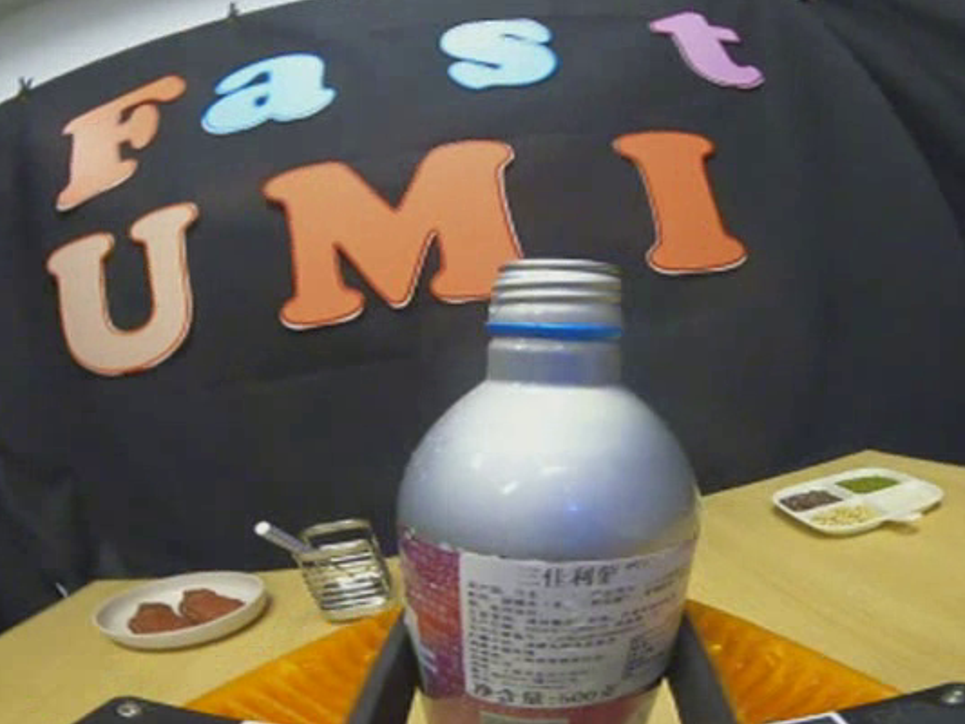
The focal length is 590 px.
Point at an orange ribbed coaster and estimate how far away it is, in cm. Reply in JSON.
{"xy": [795, 670], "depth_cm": 9.9}
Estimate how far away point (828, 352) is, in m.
0.963
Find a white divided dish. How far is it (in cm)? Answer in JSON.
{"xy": [859, 500], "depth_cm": 59.9}
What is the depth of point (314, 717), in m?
0.090
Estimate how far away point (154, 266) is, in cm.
83.0
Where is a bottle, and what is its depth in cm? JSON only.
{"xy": [545, 543], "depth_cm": 10.3}
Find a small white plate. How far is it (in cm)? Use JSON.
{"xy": [181, 610], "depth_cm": 60.2}
